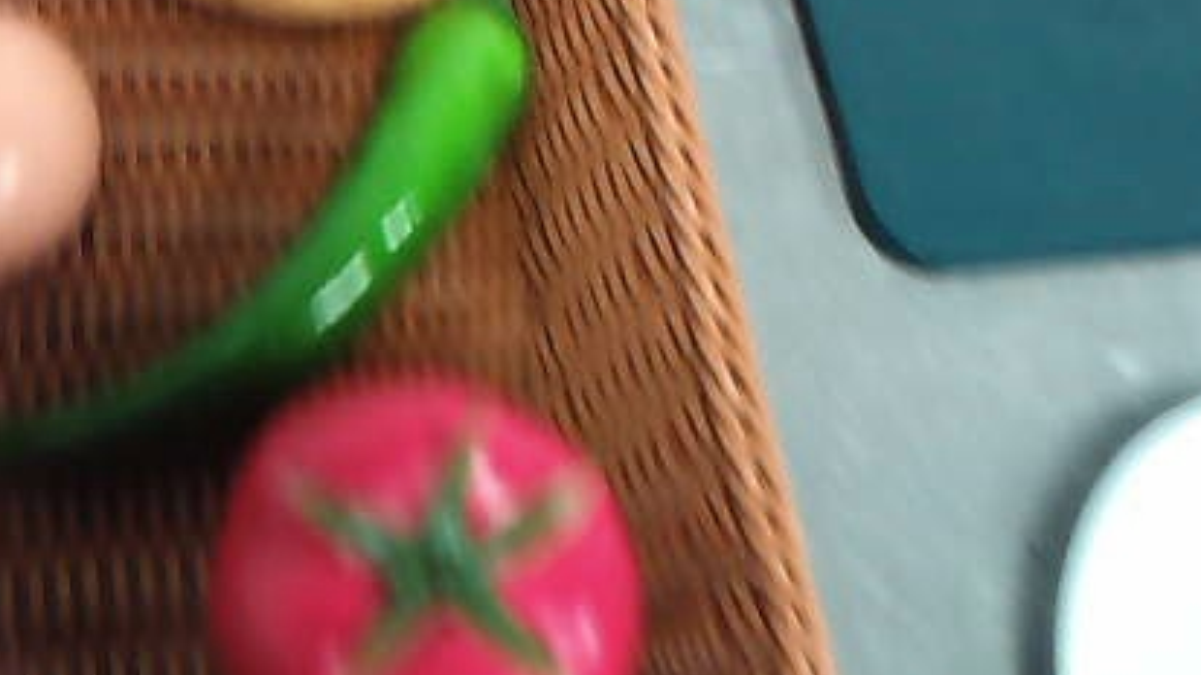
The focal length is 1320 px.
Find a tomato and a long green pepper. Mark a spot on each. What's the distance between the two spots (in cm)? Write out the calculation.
Tomato: at (426, 580), depth ≈ 22.8 cm
Long green pepper: at (458, 88), depth ≈ 30.5 cm
Gap across the image ≈ 10.7 cm
Depth gap = 30.5 - 22.8 = 7.7 cm
Total distance = √(gap across the image² + depth gap²) = √(10.7² + 7.7²) = 13.2 cm
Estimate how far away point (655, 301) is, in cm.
29.2
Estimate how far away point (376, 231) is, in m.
0.291
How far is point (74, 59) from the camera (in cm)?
28.2
